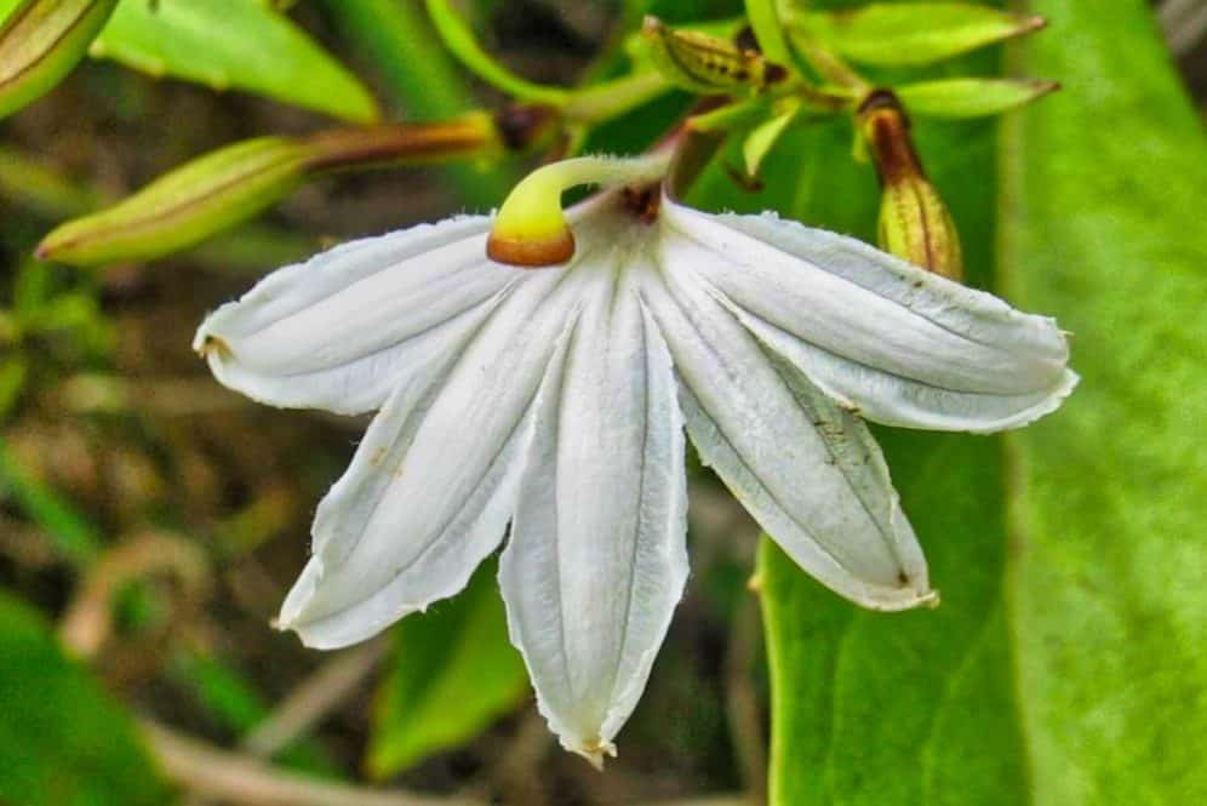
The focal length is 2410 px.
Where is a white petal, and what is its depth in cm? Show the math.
Location: (601, 520)
Edge pixels: (579, 753), (641, 226)
Size in the image = √((641 - 579)² + (753 - 226)²) = 531 px
Real size ≈ 1.3 cm
Depth = focal length · real size / size in the image = 2410 · 1.3 / 531 = 5.9 cm
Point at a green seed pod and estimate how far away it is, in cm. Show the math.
Location: (269, 183)
Edge pixels: (36, 252), (545, 110)
Size in the image = √((545 - 36)² + (252 - 110)²) = 528 px
Real size ≈ 1.5 cm
Depth = focal length · real size / size in the image = 2410 · 1.5 / 528 = 6.8 cm
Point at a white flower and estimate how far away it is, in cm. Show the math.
Location: (615, 422)
Edge pixels: (221, 379), (1075, 379)
Size in the image = 1075 - 221 = 854 px
Real size ≈ 2.1 cm
Depth = focal length · real size / size in the image = 2410 · 2.1 / 854 = 5.9 cm
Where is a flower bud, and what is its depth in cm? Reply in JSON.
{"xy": [908, 192], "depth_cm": 6.3}
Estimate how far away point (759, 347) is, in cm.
6.0
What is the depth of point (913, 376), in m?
0.059
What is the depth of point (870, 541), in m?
0.059
